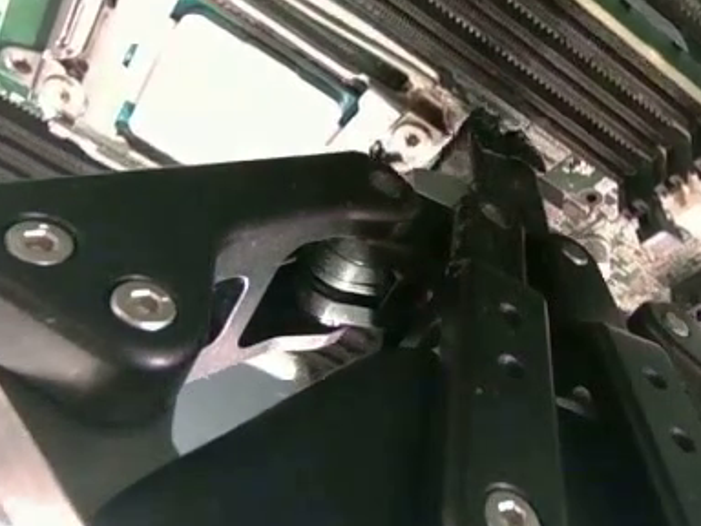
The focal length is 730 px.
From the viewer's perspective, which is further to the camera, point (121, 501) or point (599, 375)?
point (599, 375)

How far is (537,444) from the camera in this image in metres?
0.072

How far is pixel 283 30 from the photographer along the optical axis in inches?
5.82

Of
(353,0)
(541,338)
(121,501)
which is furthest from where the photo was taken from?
(353,0)

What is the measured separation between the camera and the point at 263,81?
0.155 metres

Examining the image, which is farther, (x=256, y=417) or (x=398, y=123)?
(x=398, y=123)

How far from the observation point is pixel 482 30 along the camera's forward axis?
5.40 inches

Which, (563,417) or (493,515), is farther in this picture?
(563,417)

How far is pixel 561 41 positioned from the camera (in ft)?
0.449

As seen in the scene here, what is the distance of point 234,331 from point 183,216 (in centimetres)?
1.9

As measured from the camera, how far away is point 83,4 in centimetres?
15.3

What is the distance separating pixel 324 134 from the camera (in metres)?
0.163

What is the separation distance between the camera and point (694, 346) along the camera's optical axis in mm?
107

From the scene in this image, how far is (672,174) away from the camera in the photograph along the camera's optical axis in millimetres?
141

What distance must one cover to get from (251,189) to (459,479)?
0.048m

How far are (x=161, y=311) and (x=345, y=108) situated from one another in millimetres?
92

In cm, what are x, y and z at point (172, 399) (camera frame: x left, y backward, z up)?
(1.7, -7.5, -1.3)

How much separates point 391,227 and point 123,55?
85mm

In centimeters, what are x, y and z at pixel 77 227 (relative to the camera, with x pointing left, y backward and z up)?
(2.8, -7.8, 0.4)

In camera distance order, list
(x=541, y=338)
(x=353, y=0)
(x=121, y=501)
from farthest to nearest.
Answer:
(x=353, y=0)
(x=541, y=338)
(x=121, y=501)

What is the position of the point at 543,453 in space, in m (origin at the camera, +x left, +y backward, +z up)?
(-0.019, -0.071, -0.019)

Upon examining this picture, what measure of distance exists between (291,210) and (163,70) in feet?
0.261
